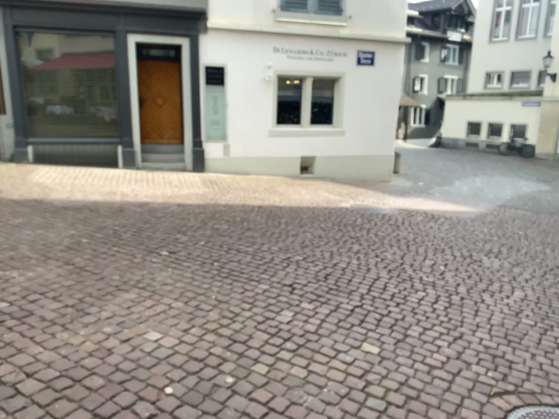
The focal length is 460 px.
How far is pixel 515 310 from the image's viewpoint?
3.83 metres

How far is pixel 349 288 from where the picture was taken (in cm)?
397

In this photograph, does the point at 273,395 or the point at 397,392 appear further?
the point at 397,392

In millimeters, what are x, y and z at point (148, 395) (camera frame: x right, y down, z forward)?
(-602, 883, 2180)

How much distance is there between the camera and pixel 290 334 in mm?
2975

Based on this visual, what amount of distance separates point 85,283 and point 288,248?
2188 mm

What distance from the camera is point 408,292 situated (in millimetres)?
4039

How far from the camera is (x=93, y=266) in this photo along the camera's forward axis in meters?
3.86

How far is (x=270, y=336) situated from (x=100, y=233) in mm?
2797

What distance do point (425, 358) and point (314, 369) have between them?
782 millimetres

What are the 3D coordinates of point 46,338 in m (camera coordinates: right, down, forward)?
(-1.28, 0.72, 2.56)

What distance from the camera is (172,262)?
4164mm

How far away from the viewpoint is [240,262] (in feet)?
14.3

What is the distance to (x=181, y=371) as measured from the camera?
2.41 metres

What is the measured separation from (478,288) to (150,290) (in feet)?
9.83

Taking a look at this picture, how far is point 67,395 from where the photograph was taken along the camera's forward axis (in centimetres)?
210

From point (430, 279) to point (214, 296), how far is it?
2.23 m

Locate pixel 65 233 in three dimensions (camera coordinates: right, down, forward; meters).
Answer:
(-2.22, 0.25, 4.84)

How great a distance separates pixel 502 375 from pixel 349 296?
130 centimetres
